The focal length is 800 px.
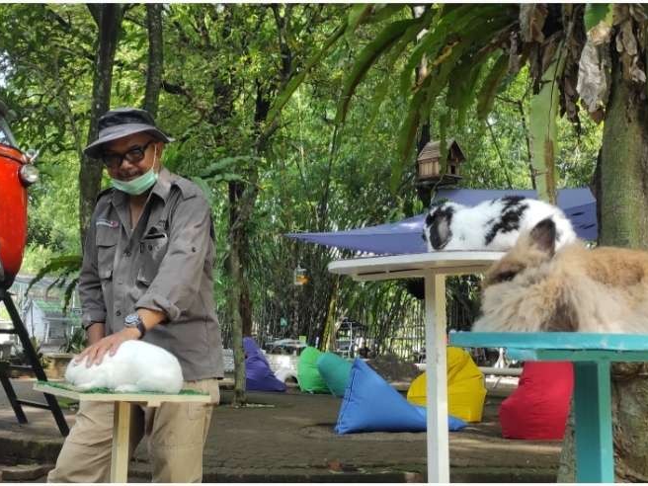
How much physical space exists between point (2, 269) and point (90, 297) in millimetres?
2644

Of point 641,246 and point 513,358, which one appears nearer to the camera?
point 513,358

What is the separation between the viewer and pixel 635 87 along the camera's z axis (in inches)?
131

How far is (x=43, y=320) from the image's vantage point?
2319 cm

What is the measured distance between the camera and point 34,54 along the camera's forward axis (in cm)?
816

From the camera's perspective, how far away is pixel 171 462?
8.59ft

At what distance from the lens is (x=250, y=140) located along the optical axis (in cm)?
807

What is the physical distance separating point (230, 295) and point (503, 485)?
495 cm

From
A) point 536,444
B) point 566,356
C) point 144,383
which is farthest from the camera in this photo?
point 536,444

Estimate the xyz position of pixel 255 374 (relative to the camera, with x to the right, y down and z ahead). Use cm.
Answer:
(-95, 181, 1092)

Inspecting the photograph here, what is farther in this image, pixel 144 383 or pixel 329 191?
pixel 329 191

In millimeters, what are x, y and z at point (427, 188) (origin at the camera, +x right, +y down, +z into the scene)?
(1106, -593, 8770)

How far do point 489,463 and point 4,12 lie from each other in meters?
6.10

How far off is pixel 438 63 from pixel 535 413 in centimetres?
352

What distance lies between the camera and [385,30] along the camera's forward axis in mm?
4094

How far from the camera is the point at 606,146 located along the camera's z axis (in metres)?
3.46

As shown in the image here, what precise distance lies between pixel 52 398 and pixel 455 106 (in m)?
3.25

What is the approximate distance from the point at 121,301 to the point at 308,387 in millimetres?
8474

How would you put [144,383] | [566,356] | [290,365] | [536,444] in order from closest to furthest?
1. [566,356]
2. [144,383]
3. [536,444]
4. [290,365]

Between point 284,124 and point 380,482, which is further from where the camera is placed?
point 284,124

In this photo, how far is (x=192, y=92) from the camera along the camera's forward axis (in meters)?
9.51

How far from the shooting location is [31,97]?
944 centimetres

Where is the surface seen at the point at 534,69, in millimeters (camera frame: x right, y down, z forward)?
(907, -751, 3559)
